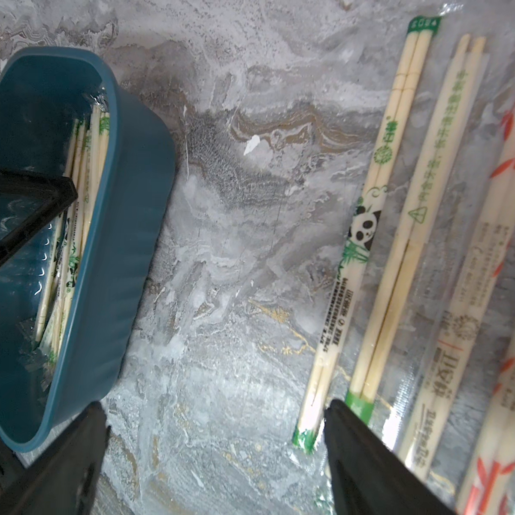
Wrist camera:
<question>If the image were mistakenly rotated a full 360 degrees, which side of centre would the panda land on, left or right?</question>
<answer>Right.</answer>
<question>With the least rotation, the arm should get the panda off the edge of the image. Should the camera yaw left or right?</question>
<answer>Left.</answer>
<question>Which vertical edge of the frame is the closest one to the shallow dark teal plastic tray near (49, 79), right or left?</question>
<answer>Left.</answer>
